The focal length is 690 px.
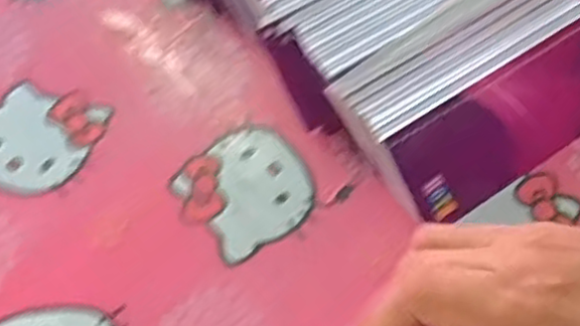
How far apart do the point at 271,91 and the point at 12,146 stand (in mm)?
163

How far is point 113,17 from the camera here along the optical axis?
19.97 inches

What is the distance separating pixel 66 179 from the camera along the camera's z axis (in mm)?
466

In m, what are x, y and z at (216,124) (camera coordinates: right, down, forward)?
(-0.042, -0.024, 0.455)

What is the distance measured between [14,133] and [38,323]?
12.7 centimetres

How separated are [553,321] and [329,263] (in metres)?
0.20

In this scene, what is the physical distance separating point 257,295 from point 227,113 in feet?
0.40

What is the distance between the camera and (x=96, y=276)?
43.0cm

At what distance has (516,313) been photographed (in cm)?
20.6

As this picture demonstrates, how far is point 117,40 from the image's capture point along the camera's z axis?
1.633ft

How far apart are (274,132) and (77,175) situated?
0.12m

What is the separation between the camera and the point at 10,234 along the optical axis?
45.8 centimetres

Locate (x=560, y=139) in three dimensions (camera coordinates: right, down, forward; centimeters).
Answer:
(15.7, -1.4, 37.9)

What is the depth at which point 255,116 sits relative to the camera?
44.9cm

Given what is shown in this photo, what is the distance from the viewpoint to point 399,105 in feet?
1.14

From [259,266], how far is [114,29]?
0.20 m

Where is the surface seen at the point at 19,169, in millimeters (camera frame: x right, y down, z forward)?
(-158, 5, 476)

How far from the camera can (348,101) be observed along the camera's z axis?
353mm
